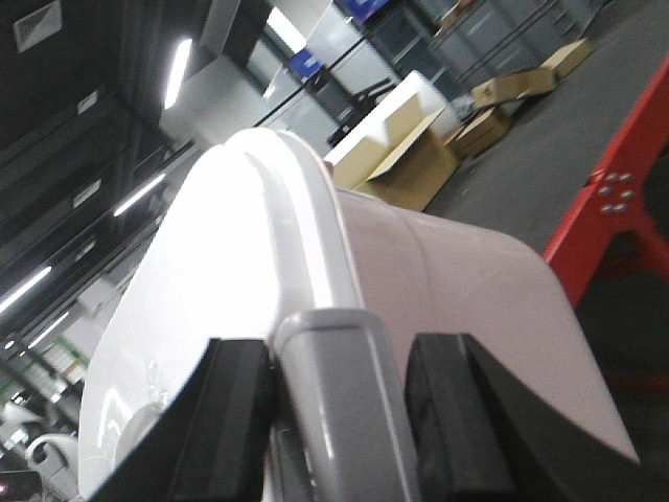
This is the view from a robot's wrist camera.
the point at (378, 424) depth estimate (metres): 0.099
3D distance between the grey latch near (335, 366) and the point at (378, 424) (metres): 0.013
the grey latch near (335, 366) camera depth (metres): 0.102
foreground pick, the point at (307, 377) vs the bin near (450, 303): point at (307, 377)
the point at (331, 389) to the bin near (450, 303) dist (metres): 0.113
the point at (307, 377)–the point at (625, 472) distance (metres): 0.055
